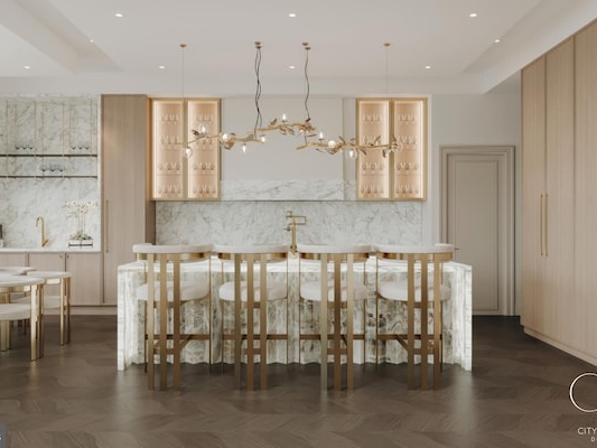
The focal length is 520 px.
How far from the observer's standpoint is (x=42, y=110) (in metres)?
7.15

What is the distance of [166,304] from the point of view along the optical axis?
3.76m

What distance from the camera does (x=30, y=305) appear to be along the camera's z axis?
15.0 feet

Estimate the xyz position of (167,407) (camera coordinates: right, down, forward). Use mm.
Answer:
(-859, 1200, 3377)

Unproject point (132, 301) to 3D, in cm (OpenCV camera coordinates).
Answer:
(-140, 66, 436)

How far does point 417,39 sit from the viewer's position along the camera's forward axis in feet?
17.8

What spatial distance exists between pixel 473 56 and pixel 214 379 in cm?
454

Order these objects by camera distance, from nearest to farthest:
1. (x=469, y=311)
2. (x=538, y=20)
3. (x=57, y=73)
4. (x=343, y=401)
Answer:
(x=343, y=401), (x=469, y=311), (x=538, y=20), (x=57, y=73)

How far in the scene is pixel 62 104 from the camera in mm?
7134

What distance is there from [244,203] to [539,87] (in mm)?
3934

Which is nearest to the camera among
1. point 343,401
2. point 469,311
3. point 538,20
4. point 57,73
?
point 343,401

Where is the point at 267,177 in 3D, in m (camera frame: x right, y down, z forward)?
(-0.43, -0.63, 7.03)

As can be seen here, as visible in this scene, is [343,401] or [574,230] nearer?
[343,401]

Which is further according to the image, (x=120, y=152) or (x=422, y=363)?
(x=120, y=152)

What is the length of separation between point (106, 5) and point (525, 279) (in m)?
5.01

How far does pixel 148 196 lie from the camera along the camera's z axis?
6.95 metres

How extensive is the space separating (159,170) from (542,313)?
503cm

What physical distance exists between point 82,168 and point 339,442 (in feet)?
19.3

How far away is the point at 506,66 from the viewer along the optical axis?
247 inches

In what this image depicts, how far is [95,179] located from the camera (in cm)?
729

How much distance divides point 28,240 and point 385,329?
5.42 metres

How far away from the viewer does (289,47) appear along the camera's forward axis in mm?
5612

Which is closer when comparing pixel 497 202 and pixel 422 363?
pixel 422 363
